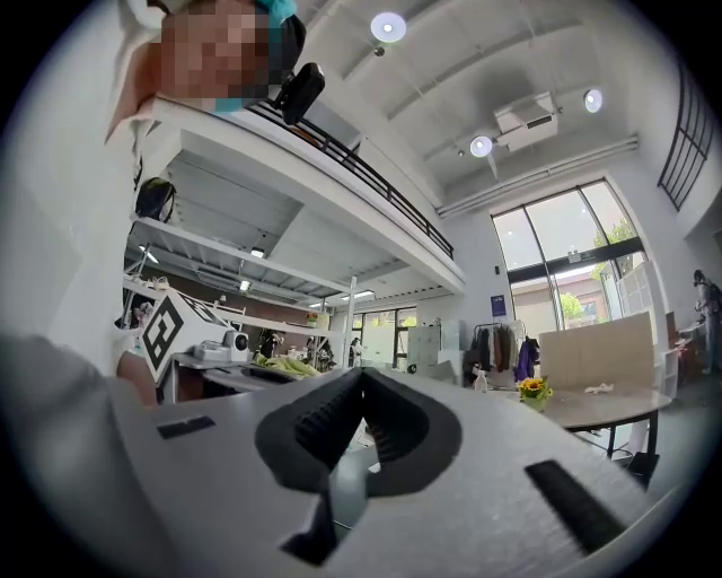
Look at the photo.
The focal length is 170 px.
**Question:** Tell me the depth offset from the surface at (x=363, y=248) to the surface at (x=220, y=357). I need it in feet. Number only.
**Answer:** -9.1

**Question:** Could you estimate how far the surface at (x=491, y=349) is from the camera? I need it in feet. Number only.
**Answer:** 8.6

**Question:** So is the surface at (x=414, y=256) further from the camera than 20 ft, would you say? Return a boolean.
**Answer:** False

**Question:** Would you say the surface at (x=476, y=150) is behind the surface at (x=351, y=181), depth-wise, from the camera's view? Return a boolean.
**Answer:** True

